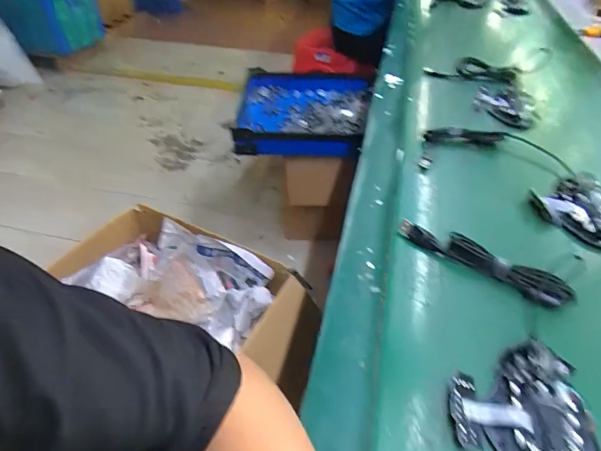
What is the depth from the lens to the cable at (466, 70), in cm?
72.6
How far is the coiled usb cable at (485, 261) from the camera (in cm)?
39.3
